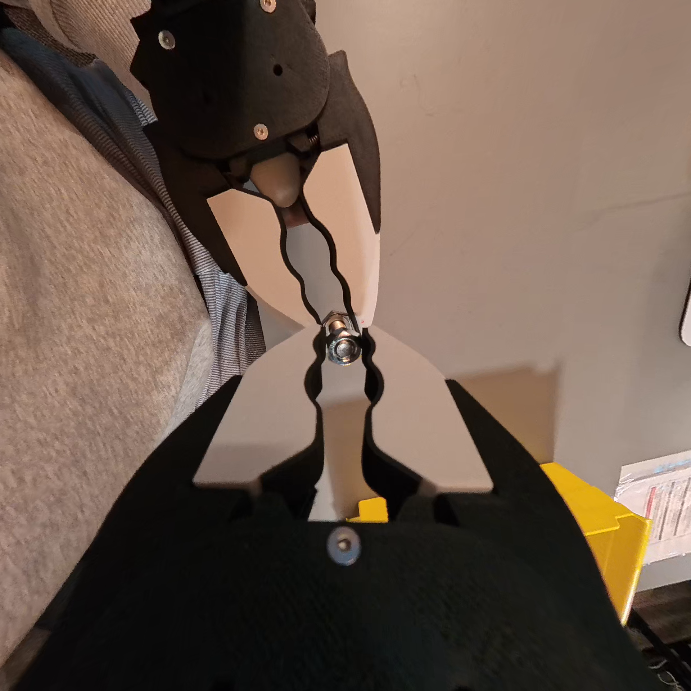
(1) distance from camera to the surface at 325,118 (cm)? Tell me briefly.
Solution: Measured from the camera, the surface at 325,118 is 12.5 cm away.
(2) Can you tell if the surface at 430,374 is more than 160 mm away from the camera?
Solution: No
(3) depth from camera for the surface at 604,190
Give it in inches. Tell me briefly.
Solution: The camera sees the surface at 604,190 at a depth of 11.3 in.
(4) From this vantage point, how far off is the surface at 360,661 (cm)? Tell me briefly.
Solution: From where the picture was taken, the surface at 360,661 is about 3.9 cm away.
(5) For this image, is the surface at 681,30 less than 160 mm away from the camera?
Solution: No
